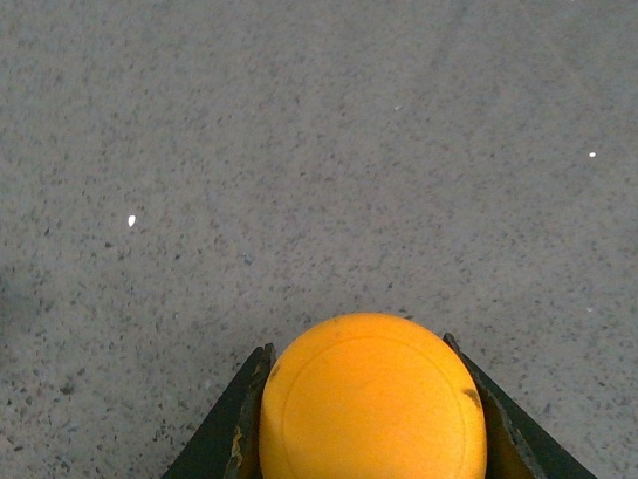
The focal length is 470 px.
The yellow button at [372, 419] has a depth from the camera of 71mm.
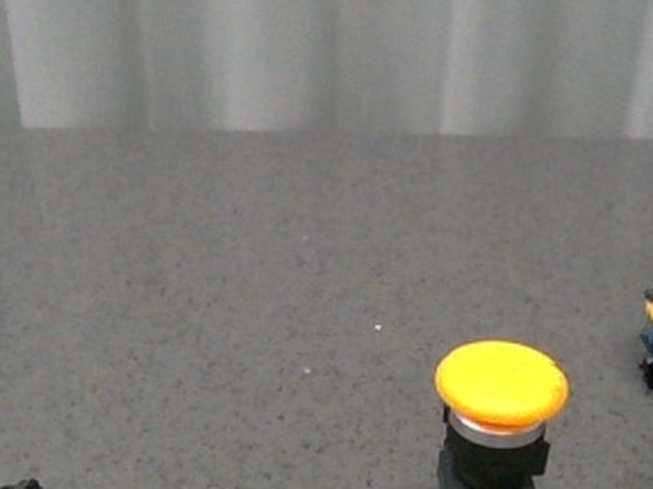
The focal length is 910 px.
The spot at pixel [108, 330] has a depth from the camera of 423mm.
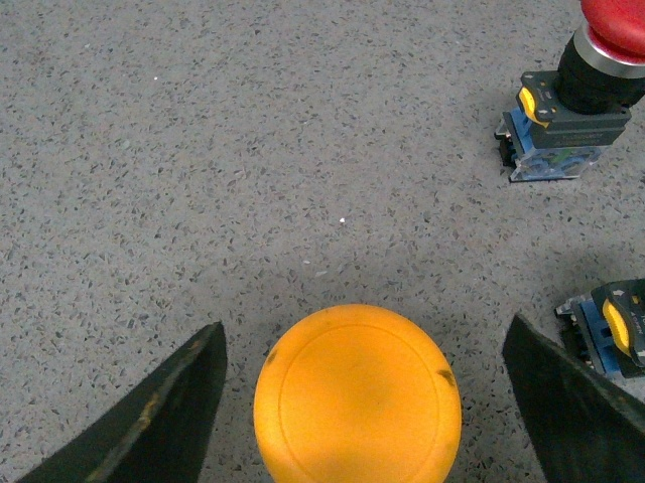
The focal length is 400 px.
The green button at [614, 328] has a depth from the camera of 118mm.
